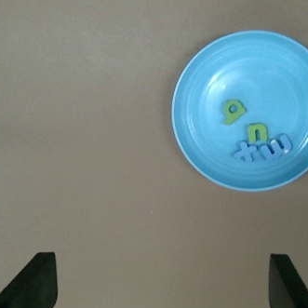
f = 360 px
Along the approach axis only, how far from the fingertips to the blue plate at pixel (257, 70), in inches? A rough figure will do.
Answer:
approx. 12 in
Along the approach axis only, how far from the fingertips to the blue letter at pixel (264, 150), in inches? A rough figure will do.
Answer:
approx. 12 in
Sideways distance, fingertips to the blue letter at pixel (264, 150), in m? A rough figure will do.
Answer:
right: 0.11 m
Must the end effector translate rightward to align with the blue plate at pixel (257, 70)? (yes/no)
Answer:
yes
